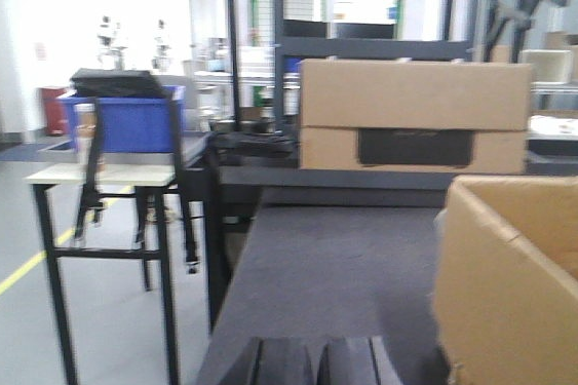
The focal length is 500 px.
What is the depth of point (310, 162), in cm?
107.4
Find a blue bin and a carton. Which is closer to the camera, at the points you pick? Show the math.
Blue bin: at (136, 123), depth ≈ 159.0 cm
Carton: at (427, 117), depth ≈ 107.2 cm
Comparison: 107.2 < 159.0
Answer: carton
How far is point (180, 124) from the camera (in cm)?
148.7
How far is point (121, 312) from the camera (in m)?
2.296
